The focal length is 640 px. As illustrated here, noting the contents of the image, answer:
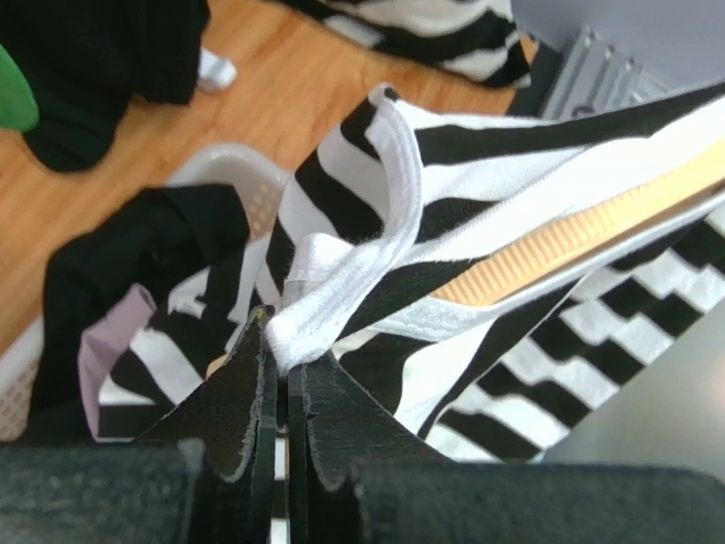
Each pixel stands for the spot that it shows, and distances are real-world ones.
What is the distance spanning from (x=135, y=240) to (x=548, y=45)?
61.4 centimetres

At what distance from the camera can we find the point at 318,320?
0.392 ft

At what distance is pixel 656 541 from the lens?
3.3cm

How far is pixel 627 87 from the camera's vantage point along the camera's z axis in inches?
32.02

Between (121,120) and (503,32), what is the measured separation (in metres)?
0.41

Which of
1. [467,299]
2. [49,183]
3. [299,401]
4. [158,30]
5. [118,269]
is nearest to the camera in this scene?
[299,401]

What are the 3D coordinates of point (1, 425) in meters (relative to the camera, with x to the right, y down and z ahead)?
(-0.225, 0.096, 0.379)

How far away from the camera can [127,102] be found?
56.2 cm

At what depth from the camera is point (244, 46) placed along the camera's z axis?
0.65 m

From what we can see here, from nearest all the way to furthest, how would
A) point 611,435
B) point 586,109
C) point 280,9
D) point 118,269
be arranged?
point 118,269
point 611,435
point 280,9
point 586,109

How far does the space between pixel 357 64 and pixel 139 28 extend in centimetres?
28.2

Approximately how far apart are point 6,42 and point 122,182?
0.493 feet

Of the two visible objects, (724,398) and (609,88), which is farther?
(609,88)

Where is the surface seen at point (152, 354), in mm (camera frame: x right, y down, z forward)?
(-117, 46, 348)

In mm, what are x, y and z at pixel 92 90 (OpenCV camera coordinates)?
(-223, -149, 502)

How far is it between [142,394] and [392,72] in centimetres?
48.7

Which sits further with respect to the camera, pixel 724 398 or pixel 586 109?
pixel 586 109

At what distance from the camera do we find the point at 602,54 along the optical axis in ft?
2.71

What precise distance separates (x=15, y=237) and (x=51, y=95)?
0.12 metres

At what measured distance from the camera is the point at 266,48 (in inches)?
25.90

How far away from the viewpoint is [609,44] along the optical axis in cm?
83.2

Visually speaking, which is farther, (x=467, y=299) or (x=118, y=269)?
(x=118, y=269)

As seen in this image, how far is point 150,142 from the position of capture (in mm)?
573
